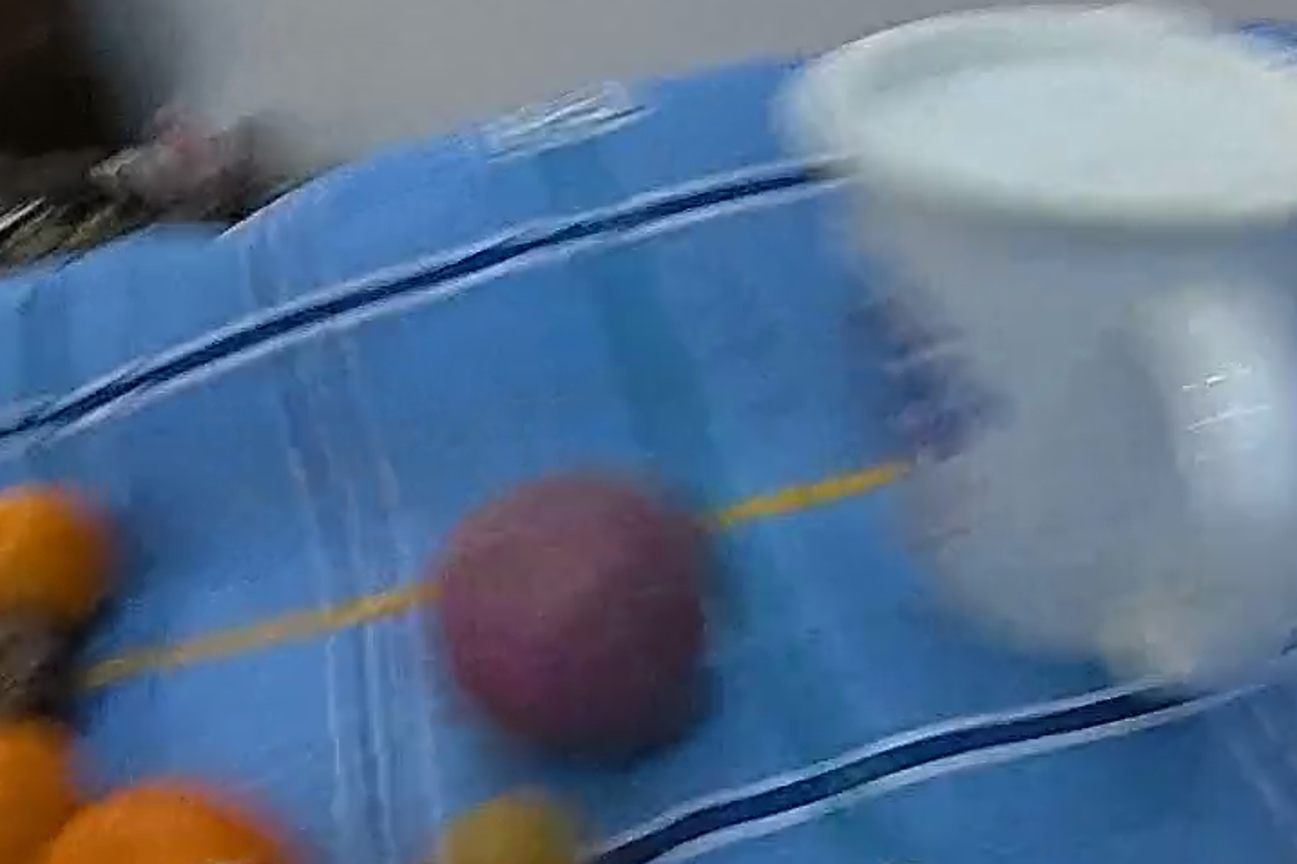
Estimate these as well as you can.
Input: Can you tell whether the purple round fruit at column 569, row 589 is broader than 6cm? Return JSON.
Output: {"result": false}
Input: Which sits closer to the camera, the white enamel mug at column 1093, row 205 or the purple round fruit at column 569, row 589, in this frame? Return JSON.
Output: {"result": "white enamel mug"}
